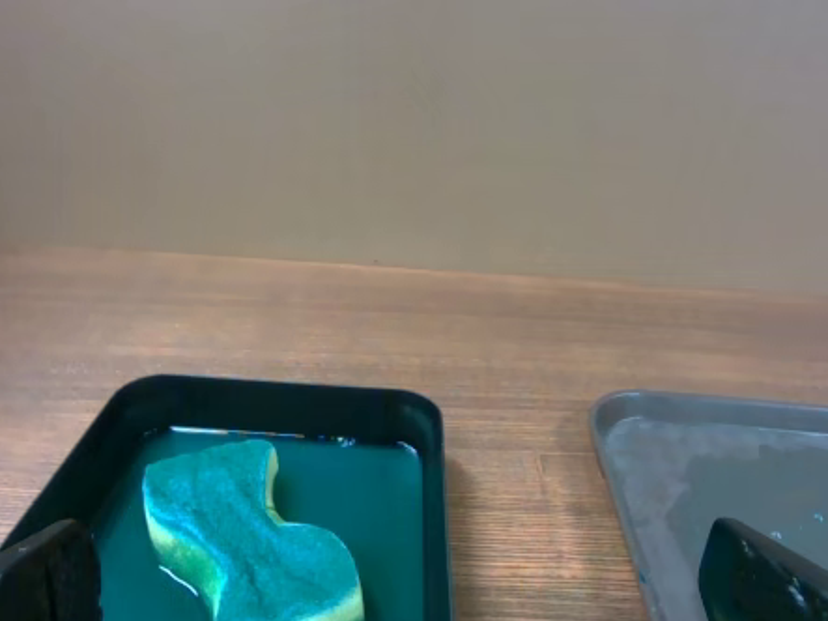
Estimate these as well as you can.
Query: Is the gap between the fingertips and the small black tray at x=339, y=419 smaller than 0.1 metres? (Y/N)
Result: N
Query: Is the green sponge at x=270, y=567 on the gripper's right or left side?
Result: left
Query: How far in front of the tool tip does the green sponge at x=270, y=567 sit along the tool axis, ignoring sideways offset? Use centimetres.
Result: 11.7 centimetres
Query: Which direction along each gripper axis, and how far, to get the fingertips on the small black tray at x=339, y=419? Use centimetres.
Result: left by 3.7 centimetres, down by 12.8 centimetres and forward by 22.9 centimetres
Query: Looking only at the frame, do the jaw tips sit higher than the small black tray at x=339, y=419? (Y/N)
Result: N
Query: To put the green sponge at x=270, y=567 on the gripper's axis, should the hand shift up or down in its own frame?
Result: down
